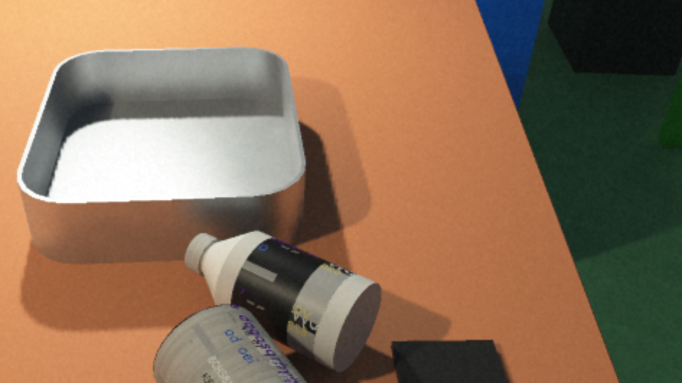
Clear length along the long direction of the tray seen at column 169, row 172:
256 millimeters
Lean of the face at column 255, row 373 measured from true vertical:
86 degrees
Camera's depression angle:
36 degrees
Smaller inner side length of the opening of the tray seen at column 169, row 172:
223 millimeters
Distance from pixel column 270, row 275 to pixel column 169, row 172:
234 millimeters
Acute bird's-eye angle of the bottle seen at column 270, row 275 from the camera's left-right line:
30 degrees
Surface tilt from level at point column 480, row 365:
0 degrees
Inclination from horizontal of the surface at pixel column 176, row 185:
0 degrees
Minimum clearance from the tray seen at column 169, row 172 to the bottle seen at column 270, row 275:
16 millimeters
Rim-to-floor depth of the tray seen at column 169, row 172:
58 millimeters
